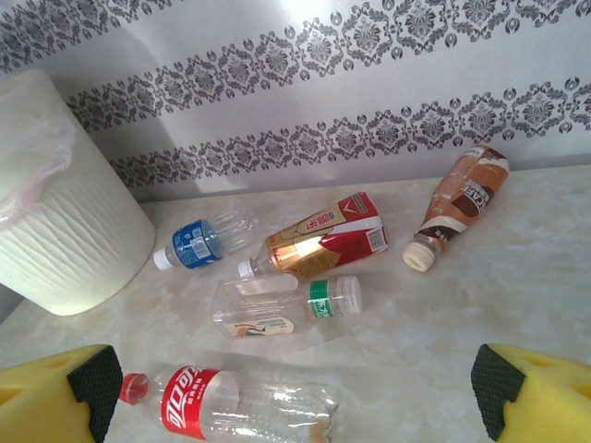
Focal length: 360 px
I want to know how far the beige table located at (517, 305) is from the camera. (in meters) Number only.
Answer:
0.345
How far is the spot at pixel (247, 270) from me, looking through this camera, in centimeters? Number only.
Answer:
44.4
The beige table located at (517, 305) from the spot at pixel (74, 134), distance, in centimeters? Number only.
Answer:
54.8
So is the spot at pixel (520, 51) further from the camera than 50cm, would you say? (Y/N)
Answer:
N
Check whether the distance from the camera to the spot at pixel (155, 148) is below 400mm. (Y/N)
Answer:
N
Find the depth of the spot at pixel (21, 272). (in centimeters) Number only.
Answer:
48.9
